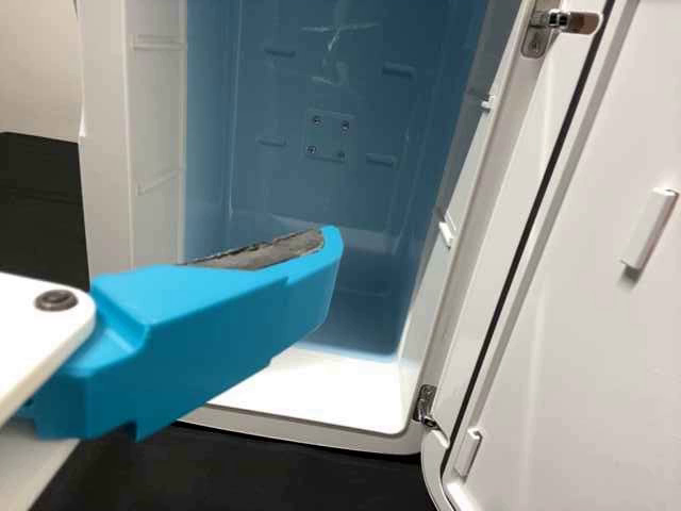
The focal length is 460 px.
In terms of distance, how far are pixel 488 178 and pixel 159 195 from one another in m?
0.21

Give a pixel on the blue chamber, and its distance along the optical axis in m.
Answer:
[331, 160], 0.418 m

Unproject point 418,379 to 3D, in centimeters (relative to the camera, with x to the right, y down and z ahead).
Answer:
(6.0, 9.0, 33.8)

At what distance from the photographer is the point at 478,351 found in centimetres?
28.6

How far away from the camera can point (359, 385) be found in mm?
399

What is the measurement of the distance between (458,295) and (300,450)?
0.572ft

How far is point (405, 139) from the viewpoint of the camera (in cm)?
40.8

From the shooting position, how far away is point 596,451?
21.6 centimetres

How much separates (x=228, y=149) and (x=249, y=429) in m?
0.23

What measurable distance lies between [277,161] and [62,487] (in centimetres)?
29.2

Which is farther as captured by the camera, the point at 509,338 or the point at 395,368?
the point at 395,368

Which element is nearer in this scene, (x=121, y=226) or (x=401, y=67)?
(x=121, y=226)

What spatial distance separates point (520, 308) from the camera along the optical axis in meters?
0.26

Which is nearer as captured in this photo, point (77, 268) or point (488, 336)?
point (488, 336)

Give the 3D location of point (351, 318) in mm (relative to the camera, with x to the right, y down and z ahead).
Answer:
(16, 65, 483)

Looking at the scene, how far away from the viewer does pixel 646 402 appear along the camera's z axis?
0.628 feet

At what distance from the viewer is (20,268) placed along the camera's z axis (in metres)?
0.52

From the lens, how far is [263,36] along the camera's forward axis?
371 millimetres
